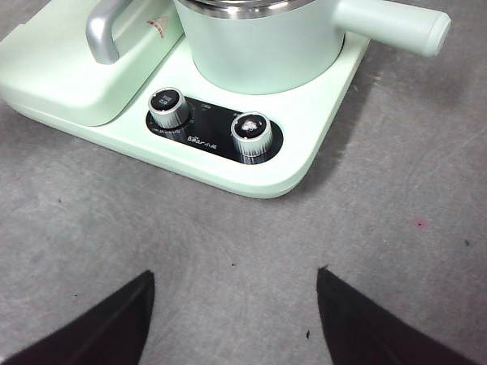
Query: How far off is the pot handle at (414, 28) from the hand's fingertips?
Result: Around 245 millimetres.
Query: How much up-down offset separates the lid at (45, 69) from the TCP's approach line in the tool frame?
Result: 55 millimetres up.
Query: Horizontal alignment with the lid at (45, 69) requires moving which way, left or right?
Result: Left.
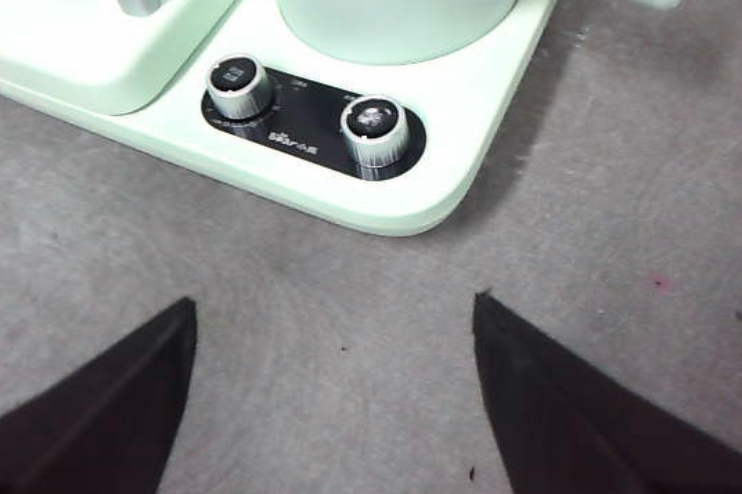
Query: How far off is the lid at (35, 20) from the hand's fingertips?
Result: Around 331 millimetres.
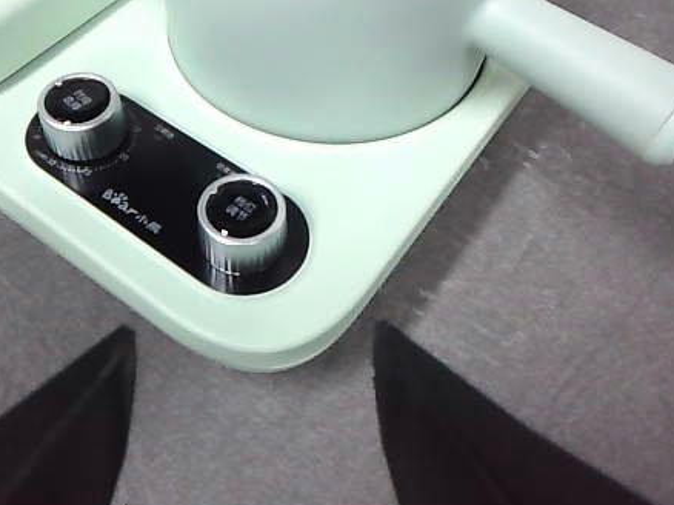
Query: How far off is the pot handle at (628, 91) from the hand's fingertips?
Result: Around 175 millimetres.
